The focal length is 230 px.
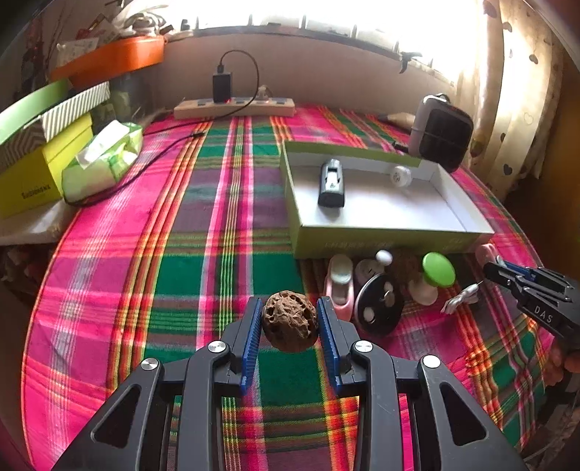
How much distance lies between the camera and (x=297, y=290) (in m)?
0.161

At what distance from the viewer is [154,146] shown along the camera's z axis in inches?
11.70

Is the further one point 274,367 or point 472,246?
point 472,246

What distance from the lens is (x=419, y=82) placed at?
0.504 meters

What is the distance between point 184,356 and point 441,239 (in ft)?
0.759

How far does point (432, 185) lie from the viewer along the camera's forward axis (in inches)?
11.83

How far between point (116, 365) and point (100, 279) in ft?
0.255

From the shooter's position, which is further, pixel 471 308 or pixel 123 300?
pixel 471 308

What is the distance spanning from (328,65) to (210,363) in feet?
2.171

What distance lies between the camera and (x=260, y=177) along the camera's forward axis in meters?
0.252

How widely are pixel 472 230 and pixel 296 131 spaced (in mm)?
318

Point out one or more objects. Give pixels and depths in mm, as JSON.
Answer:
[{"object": "plaid worktop", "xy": [186, 231], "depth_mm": 187}, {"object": "brown walnut", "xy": [291, 321], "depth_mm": 96}]

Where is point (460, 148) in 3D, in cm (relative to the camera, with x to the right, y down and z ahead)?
(31.2, -16.3, 30.7)

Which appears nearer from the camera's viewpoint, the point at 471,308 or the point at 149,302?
the point at 149,302

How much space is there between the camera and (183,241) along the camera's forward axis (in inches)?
7.05

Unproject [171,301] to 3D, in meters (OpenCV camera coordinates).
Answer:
(-0.085, 0.046, 0.142)

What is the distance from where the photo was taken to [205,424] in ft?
0.129

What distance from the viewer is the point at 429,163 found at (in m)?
0.285
